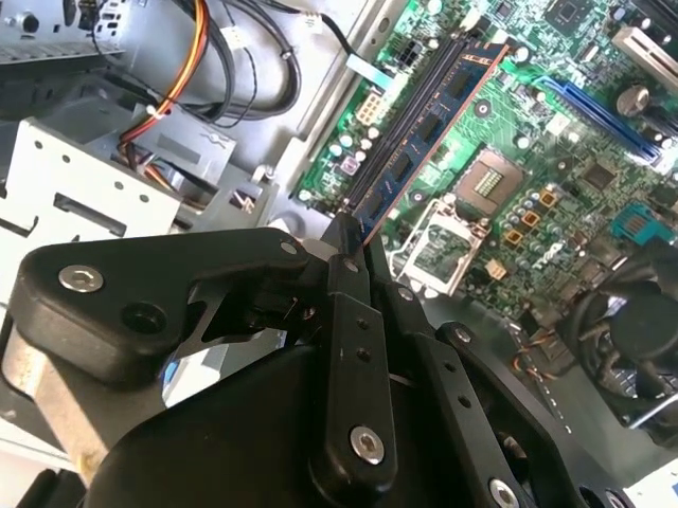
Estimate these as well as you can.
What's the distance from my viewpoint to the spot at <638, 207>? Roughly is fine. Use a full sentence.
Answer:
The range from the camera to the spot at <638, 207> is 31 centimetres.
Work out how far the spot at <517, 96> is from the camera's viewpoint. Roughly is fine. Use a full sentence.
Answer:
The camera sees the spot at <517, 96> at a depth of 28 centimetres.
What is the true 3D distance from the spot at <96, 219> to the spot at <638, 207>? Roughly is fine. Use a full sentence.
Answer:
The spot at <638, 207> lies at a distance from the spot at <96, 219> of about 36 centimetres.
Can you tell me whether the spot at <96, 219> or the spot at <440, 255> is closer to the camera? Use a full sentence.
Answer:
Between the spot at <96, 219> and the spot at <440, 255>, the one that comes first in depth is the spot at <96, 219>.
